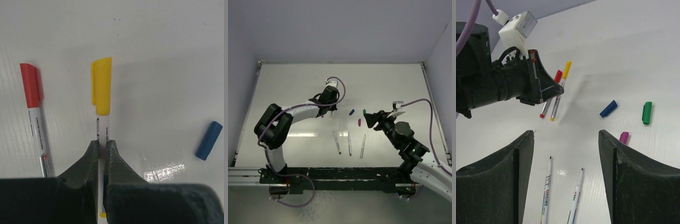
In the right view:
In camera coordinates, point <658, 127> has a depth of 31.2 cm.
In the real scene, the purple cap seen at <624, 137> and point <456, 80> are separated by 27.9 cm, point to point.
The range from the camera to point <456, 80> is 24.9 cm.
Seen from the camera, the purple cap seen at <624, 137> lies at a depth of 32.6 cm.
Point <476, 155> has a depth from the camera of 53.3 cm.
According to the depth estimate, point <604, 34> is 49.2 cm from the camera.
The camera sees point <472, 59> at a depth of 24.1 cm.
